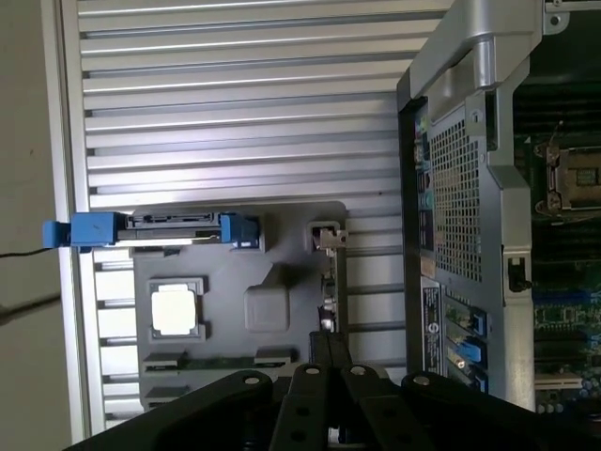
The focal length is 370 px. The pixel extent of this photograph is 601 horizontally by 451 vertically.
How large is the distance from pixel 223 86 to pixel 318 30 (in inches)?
4.47

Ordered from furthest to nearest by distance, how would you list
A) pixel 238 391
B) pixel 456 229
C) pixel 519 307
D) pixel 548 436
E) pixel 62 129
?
pixel 62 129 > pixel 456 229 > pixel 519 307 > pixel 238 391 > pixel 548 436

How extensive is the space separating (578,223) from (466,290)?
18.7 centimetres

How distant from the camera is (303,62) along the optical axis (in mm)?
379

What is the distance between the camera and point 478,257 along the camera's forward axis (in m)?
0.242

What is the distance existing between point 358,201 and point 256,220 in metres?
0.110

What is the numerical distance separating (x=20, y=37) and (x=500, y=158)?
1.608m

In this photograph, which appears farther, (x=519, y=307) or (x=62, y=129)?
(x=62, y=129)

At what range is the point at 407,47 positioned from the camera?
0.375 metres

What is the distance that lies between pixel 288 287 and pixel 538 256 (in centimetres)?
24.6

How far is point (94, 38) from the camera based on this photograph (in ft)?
1.247

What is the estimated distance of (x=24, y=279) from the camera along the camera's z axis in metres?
1.264

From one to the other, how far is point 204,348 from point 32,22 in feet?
4.748

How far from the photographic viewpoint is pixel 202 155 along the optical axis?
38.2cm

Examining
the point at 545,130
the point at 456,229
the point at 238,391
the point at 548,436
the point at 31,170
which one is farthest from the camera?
the point at 31,170

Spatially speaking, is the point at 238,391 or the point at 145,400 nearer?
the point at 238,391

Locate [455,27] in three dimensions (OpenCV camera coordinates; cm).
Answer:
(9.5, -12.4, 22.7)

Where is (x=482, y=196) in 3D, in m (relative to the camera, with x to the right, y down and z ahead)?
(0.114, -0.021, 0.233)

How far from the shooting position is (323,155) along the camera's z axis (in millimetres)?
381

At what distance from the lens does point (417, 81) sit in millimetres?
306

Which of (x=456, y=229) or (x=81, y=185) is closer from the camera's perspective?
(x=456, y=229)

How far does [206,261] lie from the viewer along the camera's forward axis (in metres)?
0.376

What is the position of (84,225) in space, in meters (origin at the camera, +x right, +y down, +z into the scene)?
(-0.132, -0.003, 0.224)
